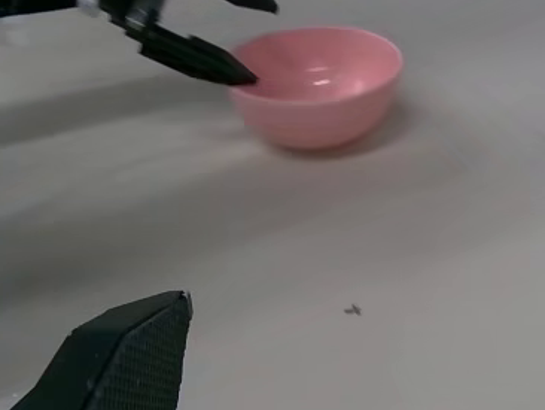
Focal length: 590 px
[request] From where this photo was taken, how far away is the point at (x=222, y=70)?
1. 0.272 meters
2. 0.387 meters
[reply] 2.
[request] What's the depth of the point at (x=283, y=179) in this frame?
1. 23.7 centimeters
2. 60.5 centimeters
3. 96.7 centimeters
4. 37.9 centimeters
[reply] 4.
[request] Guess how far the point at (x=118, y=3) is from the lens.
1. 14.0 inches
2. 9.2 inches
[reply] 1.
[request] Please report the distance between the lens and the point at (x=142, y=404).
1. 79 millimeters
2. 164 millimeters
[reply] 1.
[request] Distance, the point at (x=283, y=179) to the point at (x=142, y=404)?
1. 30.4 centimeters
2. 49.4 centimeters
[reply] 1.
